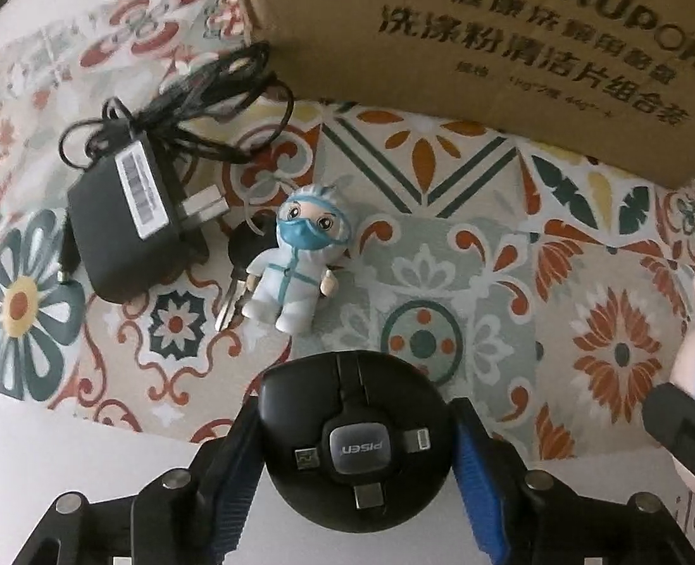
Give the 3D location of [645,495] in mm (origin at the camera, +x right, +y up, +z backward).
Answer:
(66, -46, -57)

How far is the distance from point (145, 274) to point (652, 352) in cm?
21.4

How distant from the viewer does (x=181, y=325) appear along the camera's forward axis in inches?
5.39

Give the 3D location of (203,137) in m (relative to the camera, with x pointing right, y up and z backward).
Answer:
(-0.061, 0.062, -0.150)

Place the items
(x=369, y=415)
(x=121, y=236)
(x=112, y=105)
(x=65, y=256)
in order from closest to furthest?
1. (x=369, y=415)
2. (x=121, y=236)
3. (x=65, y=256)
4. (x=112, y=105)

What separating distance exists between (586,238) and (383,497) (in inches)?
5.47

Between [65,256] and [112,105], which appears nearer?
[65,256]

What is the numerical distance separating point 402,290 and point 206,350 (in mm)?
76

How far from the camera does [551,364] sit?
134 millimetres

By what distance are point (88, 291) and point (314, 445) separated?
0.391 ft

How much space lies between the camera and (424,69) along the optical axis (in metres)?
0.136

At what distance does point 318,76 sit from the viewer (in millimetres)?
148

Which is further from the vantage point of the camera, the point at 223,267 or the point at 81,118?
the point at 81,118

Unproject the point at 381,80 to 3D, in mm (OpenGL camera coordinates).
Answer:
(14, 84, -146)

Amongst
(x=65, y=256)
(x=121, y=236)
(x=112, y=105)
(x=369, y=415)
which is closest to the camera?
(x=369, y=415)

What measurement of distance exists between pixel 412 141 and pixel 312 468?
0.446ft

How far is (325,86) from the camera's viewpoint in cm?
15.5

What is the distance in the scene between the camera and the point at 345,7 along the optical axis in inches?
4.34

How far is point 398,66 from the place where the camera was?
0.449 ft

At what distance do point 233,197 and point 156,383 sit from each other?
3.14 inches

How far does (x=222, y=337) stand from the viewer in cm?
13.6

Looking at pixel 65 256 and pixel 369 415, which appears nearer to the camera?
pixel 369 415

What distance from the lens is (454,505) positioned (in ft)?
0.390
